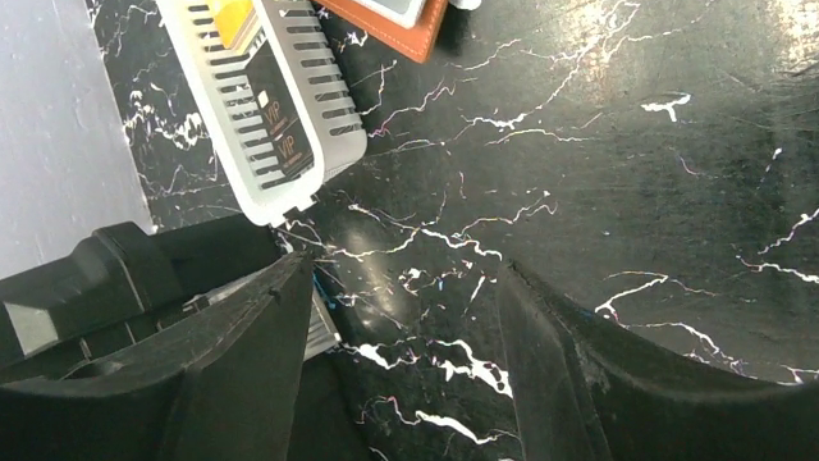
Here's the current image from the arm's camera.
Question: What is the forward (approach-axis) distance from the jaw tips to the white basket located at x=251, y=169?
Answer: 6.2 inches

Question: Give the along-axis distance from the fingertip plane to the brown leather cover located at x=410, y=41.
Answer: 5.0 inches

Question: Right or left: which way to slide the gripper toward the white basket?
Answer: left

